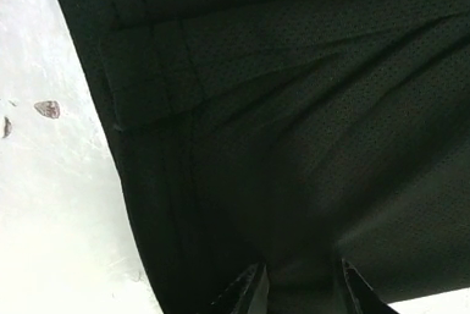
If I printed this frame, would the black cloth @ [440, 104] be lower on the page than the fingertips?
no
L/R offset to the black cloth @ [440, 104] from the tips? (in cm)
3.9 to the right
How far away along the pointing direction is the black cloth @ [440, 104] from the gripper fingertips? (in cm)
2.6
